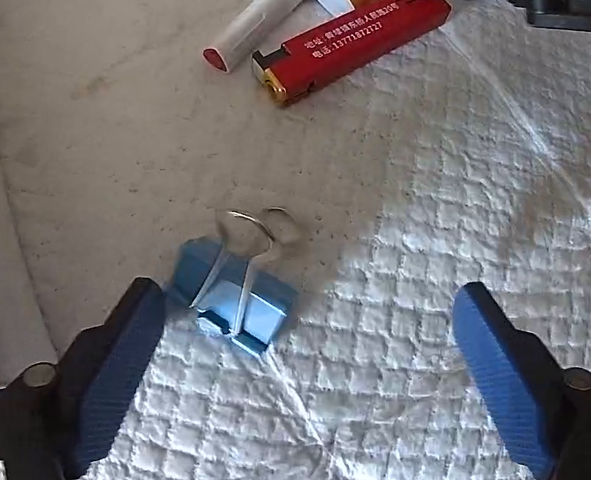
**Question:** What is the direct line distance between the point at (5, 59) and the blue binder clip at (237, 295)? I need it in cm. Answer in a sentence.
**Answer:** Between the point at (5, 59) and the blue binder clip at (237, 295), the distance is 12.8 cm.

**Question:** Give the pixel coordinates of the white marker.
**Answer:** (270, 9)

**Question:** From the camera, how far is the point at (195, 217)? I need it in cm. Answer in a sentence.
**Answer:** The point at (195, 217) lies at roughly 13.0 cm from the camera.

**Question:** So how far away from us is the point at (61, 198) in this picture? I need it in cm. Answer in a sentence.
**Answer:** The point at (61, 198) is at a depth of 12.7 cm.

